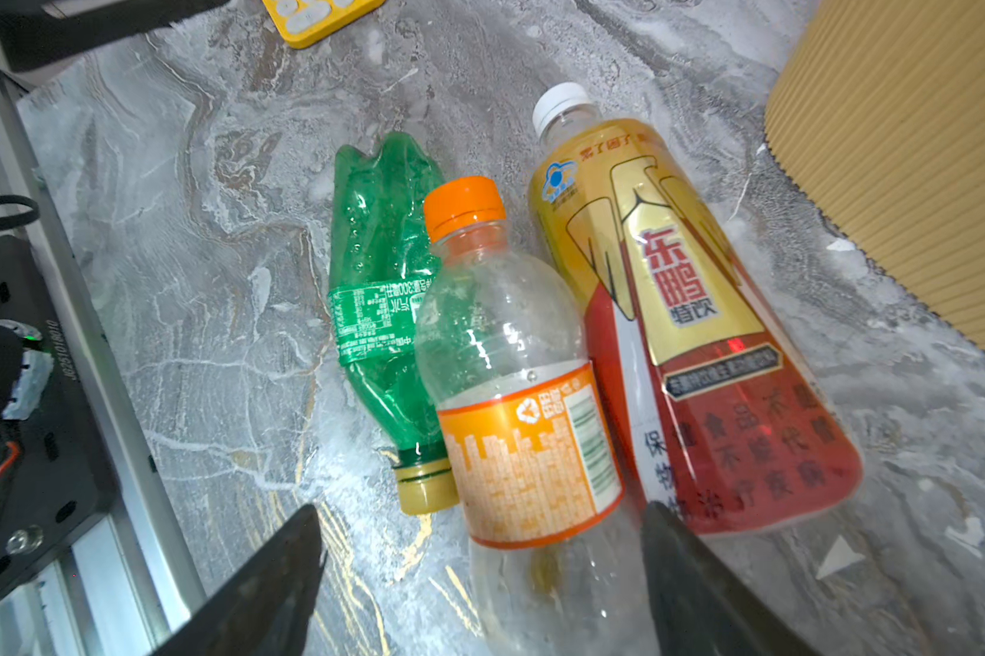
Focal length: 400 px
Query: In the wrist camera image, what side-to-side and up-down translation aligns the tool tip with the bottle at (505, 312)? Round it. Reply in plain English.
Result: Shift it 1 cm to the right and 3 cm up.
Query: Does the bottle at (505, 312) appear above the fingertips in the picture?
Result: Yes.
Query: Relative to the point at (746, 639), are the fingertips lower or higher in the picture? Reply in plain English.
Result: The fingertips are higher in the picture.
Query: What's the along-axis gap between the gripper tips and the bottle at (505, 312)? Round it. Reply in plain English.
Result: Around 5 cm to go.
